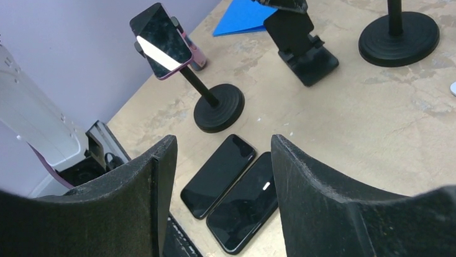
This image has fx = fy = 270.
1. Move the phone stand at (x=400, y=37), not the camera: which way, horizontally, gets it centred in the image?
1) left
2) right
1)
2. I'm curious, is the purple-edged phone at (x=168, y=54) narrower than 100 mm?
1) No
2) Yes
2)
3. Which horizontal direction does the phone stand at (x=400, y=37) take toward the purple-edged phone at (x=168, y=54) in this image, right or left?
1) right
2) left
2)
